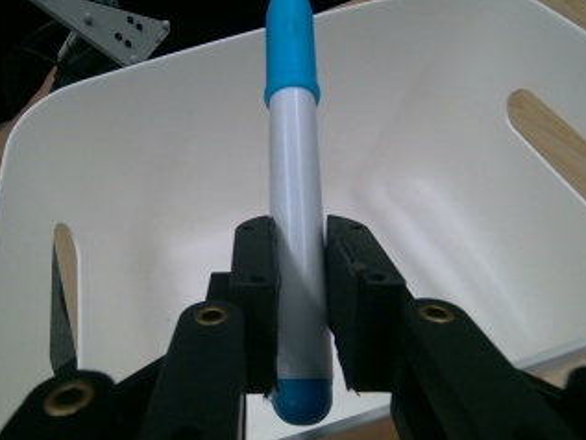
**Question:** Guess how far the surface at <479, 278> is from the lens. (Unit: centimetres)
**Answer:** 26.5cm

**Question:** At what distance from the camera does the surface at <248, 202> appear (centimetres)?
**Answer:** 29.1cm

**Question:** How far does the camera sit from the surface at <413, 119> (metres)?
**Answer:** 0.279m

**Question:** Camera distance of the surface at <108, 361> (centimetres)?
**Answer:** 19.1cm

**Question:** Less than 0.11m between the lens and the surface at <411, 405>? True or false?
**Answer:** true

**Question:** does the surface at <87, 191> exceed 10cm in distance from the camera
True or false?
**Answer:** true

